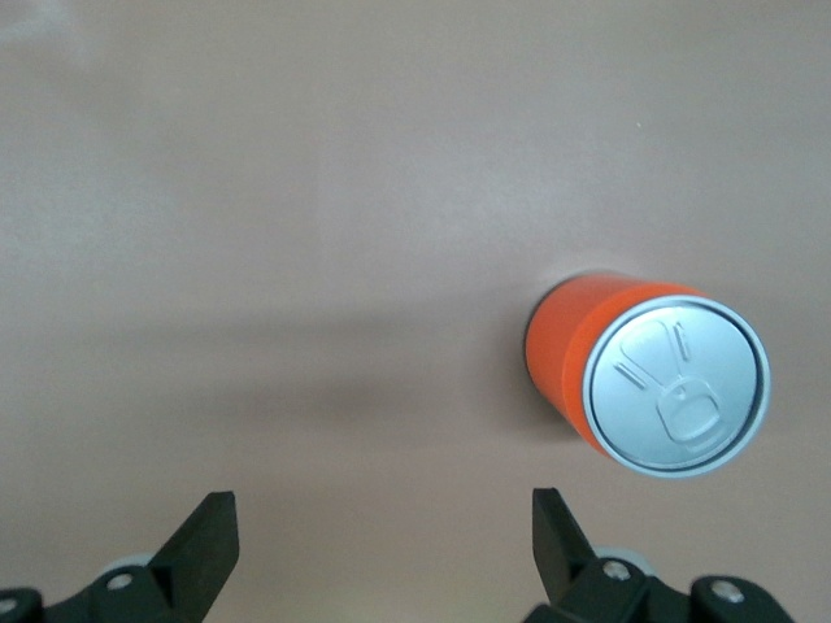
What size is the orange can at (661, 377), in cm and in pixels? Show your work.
Real size ≈ 24.5 cm
Edge pixels: (536, 310), (757, 429)
Size in pixels = sqrt((757 - 536)^2 + (429 - 310)^2) = 251 px
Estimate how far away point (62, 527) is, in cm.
67.3
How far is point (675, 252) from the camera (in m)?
0.62
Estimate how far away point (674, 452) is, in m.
0.44
